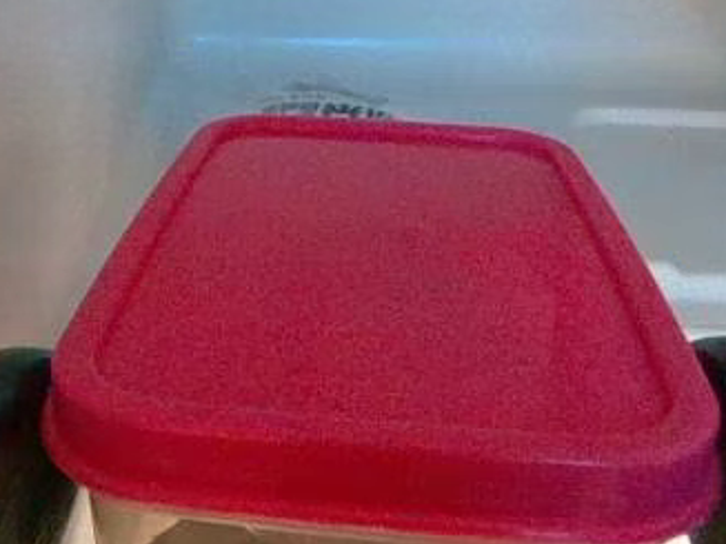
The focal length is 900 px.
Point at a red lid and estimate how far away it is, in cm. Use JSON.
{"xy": [349, 325], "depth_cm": 8.7}
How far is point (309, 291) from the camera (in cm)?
9.3
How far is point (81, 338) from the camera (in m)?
0.08
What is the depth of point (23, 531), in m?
0.08
